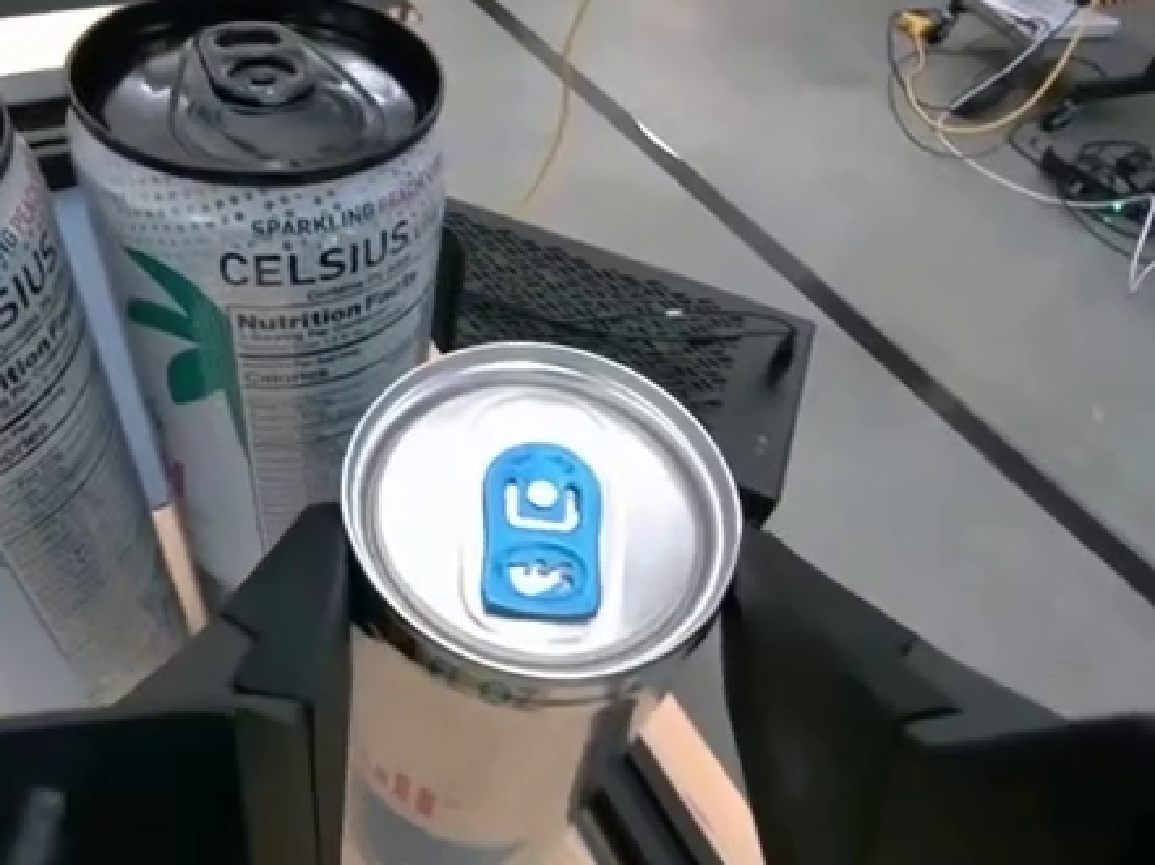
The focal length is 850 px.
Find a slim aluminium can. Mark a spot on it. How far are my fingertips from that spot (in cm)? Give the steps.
Where the fingertips would meet: pixel (558, 573), depth ≈ 10.9 cm
Slim aluminium can: pixel (254, 95), depth ≈ 11.9 cm
Ahead = object depth - fingertip depth = 11.9 - 10.9 = 1.0 cm
Right of the fingertips ≈ -4.2 cm
Down from the fingertips ≈ -6.6 cm
Straight-line distance = √(ahead² + right² + down²) = √(1.0² + (-4.2)² + (-6.6)²) = 7.9 cm
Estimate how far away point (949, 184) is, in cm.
209.2
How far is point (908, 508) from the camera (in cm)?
139.9
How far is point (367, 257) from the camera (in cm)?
12.0
